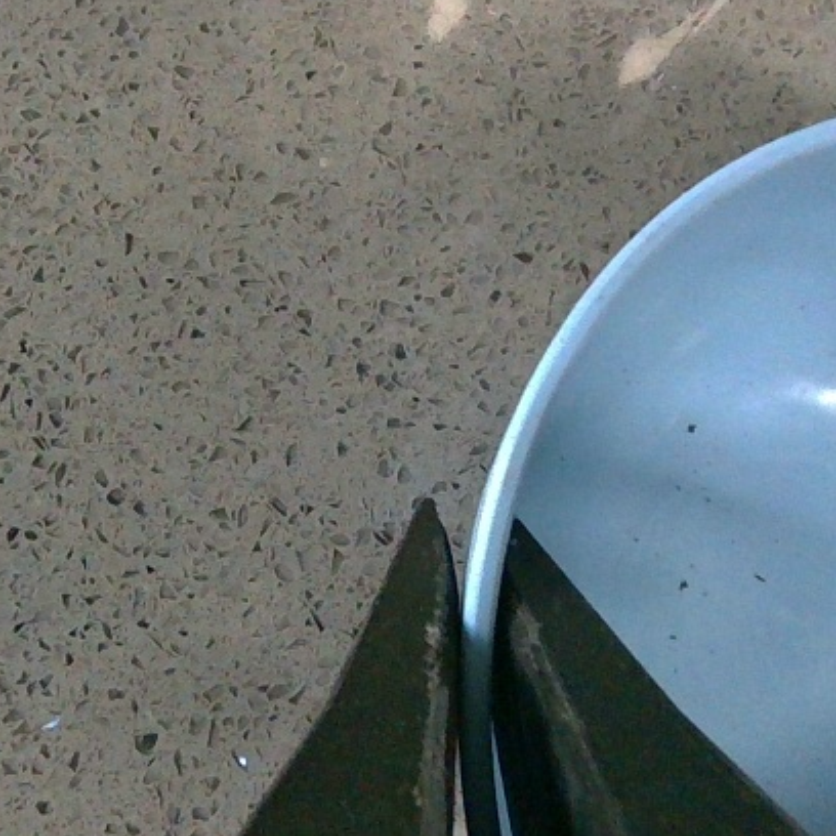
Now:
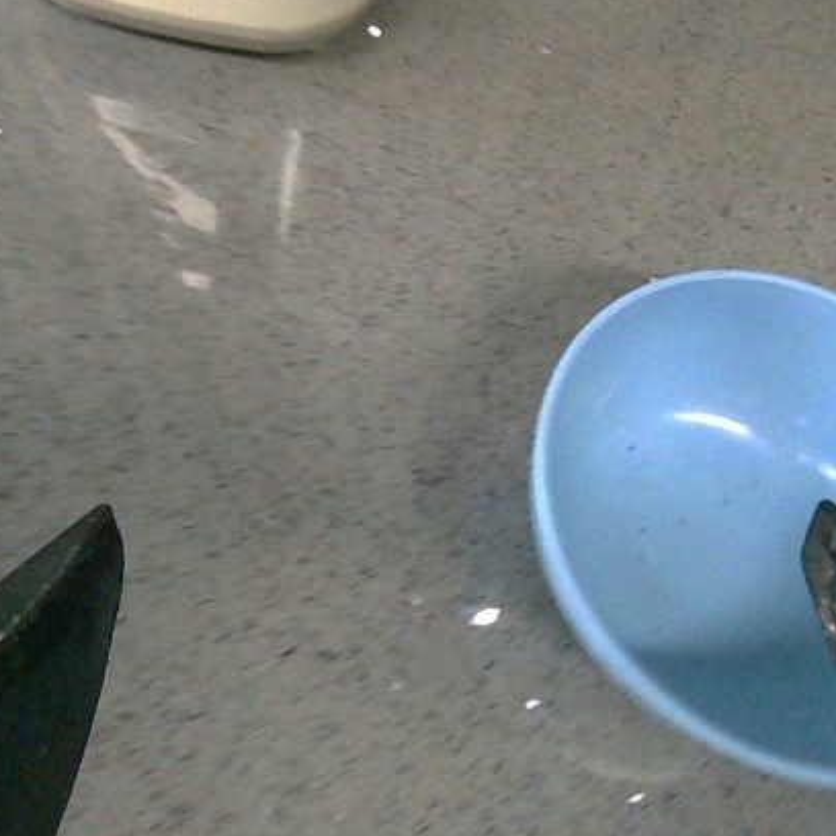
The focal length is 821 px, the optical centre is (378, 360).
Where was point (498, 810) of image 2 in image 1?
out of view
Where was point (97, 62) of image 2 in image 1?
out of view
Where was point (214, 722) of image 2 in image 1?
out of view
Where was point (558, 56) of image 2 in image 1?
out of view
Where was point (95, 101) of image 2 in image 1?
out of view
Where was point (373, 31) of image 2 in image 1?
out of view
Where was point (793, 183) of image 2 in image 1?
out of view
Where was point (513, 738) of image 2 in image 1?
out of view
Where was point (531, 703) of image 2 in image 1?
out of view
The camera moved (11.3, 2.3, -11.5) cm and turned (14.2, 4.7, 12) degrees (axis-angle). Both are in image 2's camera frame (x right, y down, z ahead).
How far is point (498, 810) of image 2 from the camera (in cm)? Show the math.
Same point in image 1: out of view, so can't triangulate
Depth by eye ≈ 21.5 cm
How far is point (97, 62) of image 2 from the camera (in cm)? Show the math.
Same point in image 1: out of view, so can't triangulate
Depth by eye ≈ 33.0 cm
